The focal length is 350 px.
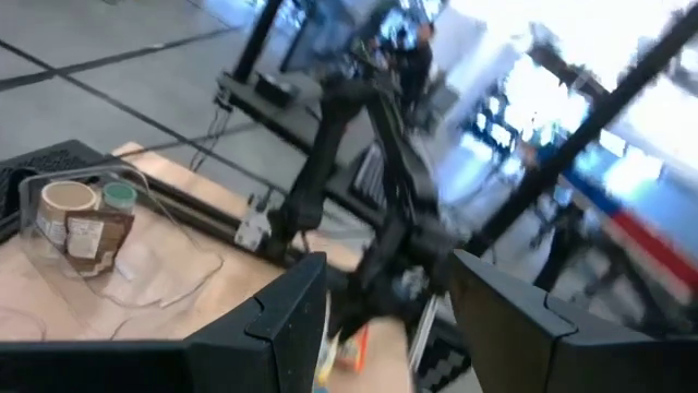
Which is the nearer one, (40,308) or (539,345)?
(539,345)

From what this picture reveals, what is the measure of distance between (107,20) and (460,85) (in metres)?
3.748

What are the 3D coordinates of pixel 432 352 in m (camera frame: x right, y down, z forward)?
(0.201, 0.378, 0.876)

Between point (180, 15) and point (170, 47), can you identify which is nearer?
point (170, 47)

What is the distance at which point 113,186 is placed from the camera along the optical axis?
0.529 metres

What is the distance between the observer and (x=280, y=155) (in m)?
2.964

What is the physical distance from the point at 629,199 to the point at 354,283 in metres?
4.232

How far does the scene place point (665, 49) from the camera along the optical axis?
21.47 inches

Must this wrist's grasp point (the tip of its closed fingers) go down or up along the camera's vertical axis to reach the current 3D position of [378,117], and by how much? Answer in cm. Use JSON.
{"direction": "up", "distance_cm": 15.0}

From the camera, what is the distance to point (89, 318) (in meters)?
0.480

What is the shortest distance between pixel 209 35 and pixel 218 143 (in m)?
2.375

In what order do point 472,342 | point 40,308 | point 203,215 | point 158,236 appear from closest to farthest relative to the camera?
point 472,342 < point 40,308 < point 158,236 < point 203,215

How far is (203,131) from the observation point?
8.511ft

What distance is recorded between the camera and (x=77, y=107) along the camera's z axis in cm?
204.5

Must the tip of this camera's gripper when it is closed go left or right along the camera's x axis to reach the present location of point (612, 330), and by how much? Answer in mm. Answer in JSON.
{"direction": "right", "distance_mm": 34}

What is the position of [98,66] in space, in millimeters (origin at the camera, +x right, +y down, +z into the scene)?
(-1794, -949, 2476)

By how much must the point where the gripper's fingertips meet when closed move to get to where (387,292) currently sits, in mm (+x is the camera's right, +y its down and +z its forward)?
(40, 109, 384)

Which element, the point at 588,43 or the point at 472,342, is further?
the point at 588,43

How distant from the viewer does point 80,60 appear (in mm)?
2404

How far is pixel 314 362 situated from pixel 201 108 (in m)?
3.081

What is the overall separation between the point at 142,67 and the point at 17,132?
132.7 cm

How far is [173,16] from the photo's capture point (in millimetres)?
3986

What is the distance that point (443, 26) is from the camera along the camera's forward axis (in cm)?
421.9

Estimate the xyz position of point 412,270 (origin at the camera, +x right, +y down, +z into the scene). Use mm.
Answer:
(85, 98, 495)

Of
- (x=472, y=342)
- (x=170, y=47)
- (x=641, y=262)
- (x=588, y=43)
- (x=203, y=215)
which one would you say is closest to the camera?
(x=472, y=342)

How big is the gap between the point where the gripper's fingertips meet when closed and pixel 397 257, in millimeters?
403

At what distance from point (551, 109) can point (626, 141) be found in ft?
2.741
